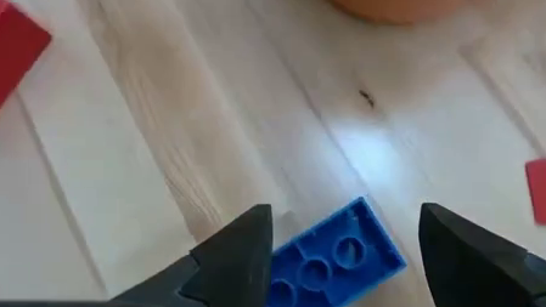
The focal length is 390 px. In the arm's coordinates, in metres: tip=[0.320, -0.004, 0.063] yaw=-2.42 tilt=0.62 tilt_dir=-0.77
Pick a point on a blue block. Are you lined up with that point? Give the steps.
Blue block: pixel (330, 268)
Where the gripper would land if lowered straight down: (337, 233)
Offset right in the image ~ -0.003 m
Offset up in the image ~ -0.013 m
Image right, in the arm's axes = (cos(yaw), sin(yaw)) = (cos(-2.42), sin(-2.42)) = (-0.751, -0.661)
Image up, in the arm's axes = (-sin(yaw), cos(yaw)) = (0.661, -0.751)
Move = offset right * image right + offset up * image up = -0.003 * (-0.751, -0.661) + (-0.013) * (0.661, -0.751) = (-0.006, 0.012) m
New position = tip + move = (0.320, -0.004) + (-0.006, 0.012) = (0.314, 0.008) m
Length of the move = sqrt((-0.006)**2 + 0.012**2) = 0.013 m
Lined up (within 0.02 m)? 0.013 < 0.02, so yes
